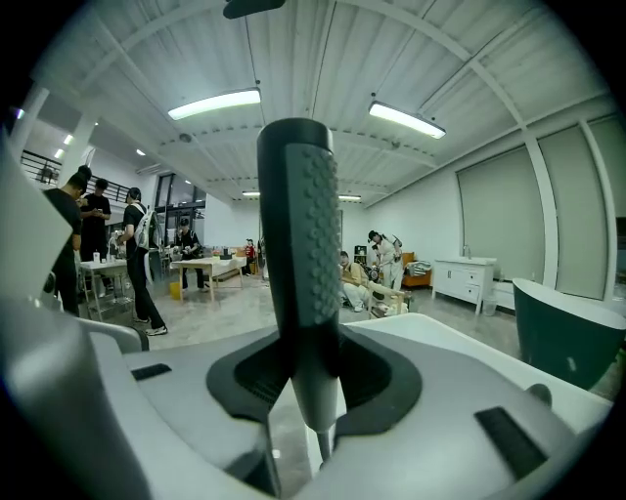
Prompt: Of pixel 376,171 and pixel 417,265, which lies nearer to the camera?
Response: pixel 417,265

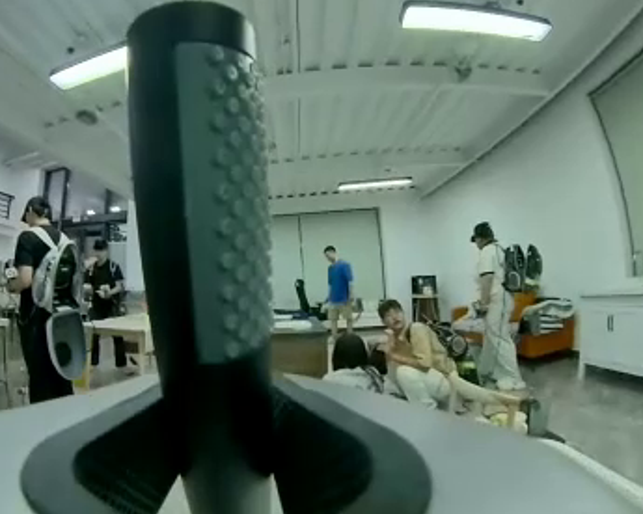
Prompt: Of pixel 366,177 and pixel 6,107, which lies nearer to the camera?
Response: pixel 6,107

